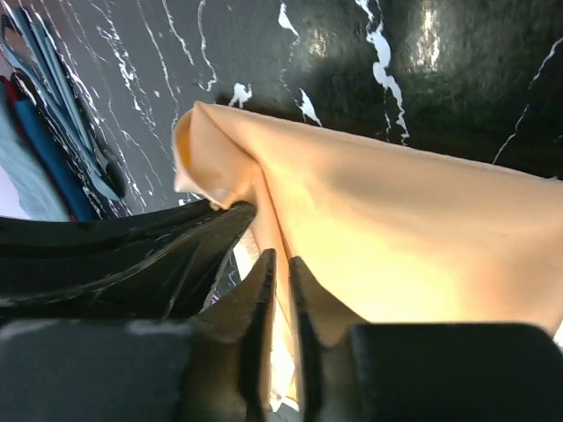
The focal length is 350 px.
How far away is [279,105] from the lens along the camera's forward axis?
0.520ft

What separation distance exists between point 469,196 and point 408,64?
0.047 metres

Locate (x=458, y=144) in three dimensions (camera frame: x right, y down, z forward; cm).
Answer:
(5.8, -2.2, 11.4)

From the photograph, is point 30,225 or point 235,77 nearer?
point 30,225

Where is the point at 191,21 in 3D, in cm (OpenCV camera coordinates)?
(-4.3, -9.1, 16.9)

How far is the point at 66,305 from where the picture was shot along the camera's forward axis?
0.131m

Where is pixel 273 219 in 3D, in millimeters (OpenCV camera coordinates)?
(-4, 5, 197)

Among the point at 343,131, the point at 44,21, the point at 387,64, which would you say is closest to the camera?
the point at 387,64

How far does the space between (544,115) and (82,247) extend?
171 mm

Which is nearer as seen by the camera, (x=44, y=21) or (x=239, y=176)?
(x=239, y=176)

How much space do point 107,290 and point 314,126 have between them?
11.0cm

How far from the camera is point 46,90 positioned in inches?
14.48

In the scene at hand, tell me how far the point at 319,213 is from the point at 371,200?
0.033 meters

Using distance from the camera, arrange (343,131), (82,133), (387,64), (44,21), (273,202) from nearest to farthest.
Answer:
(387,64) < (343,131) < (273,202) < (44,21) < (82,133)

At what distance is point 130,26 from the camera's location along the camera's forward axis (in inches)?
8.11

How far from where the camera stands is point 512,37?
0.090 meters

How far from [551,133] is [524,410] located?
0.305ft

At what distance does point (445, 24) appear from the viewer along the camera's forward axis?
98 millimetres

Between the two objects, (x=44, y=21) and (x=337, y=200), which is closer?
(x=337, y=200)

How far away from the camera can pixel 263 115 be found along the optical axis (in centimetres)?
16.5

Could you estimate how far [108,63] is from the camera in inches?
9.78

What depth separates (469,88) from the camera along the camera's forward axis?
0.337 ft

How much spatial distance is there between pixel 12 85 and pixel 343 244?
50.3 cm
